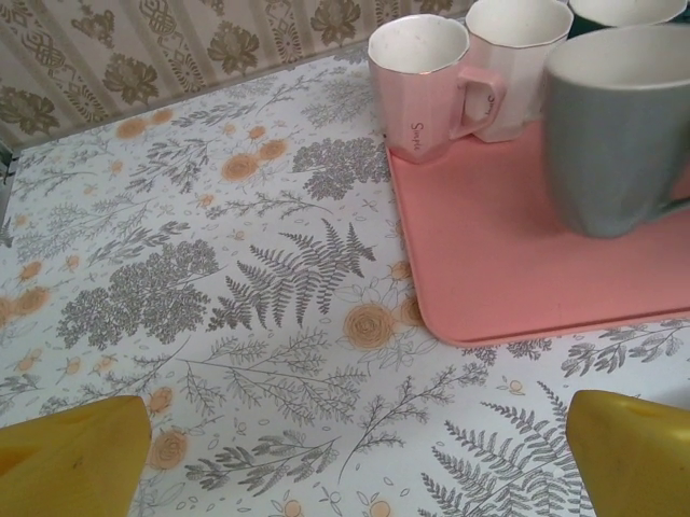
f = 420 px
camera-to-floral table @ 216,269 minus camera-to-surface at 99,433 (cm)?
31.2 centimeters
How much further from the camera does the surface at 460,223 appear to be than the surface at 416,392 (cm)?
6.9 centimeters
Compared with the surface at 261,117, is the surface at 362,198 closer to the camera? True or false?
true
What's the distance from my viewpoint to the surface at 398,368 (cm)?
31.5 centimeters
Could you work out the distance between the floral table @ 216,269 and the surface at 460,223 (cm)?
22.7 centimeters
Give me the depth of the surface at 226,19. Report lengths in cm.
52.2 centimeters
